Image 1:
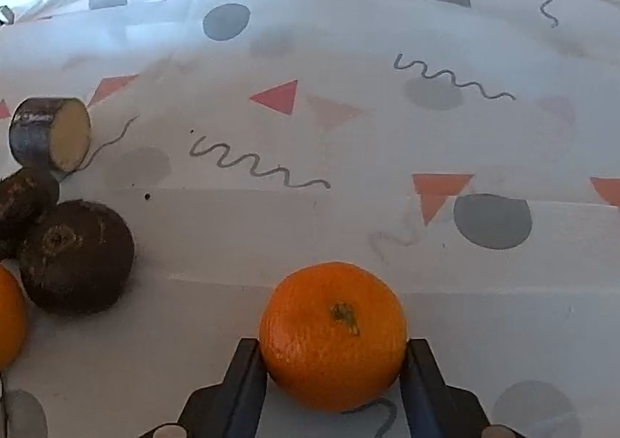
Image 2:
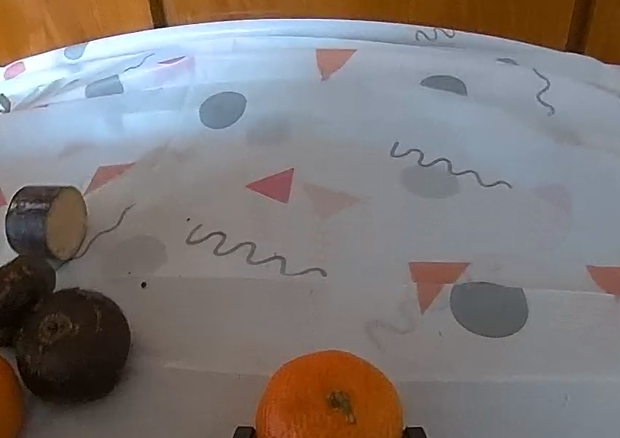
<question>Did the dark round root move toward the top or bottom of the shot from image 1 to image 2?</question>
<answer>bottom</answer>
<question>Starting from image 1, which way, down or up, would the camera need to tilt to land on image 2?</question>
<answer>up</answer>
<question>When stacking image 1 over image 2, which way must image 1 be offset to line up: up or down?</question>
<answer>down</answer>
